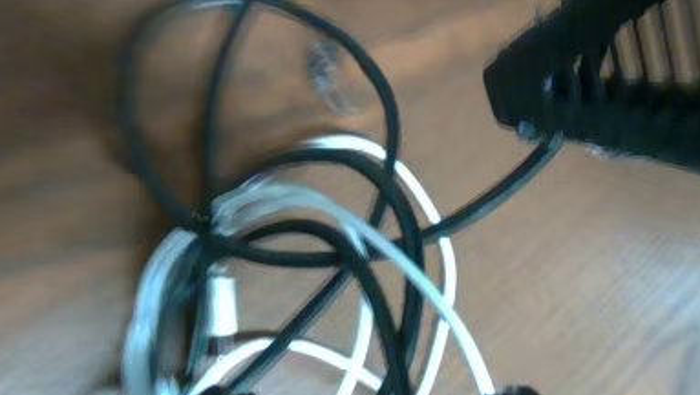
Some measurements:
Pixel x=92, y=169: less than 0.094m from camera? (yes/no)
no
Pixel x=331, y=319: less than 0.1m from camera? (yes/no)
no
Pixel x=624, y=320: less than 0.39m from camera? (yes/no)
yes
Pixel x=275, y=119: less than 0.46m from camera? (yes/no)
yes
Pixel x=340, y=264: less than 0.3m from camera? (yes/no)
yes
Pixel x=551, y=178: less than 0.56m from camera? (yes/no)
yes
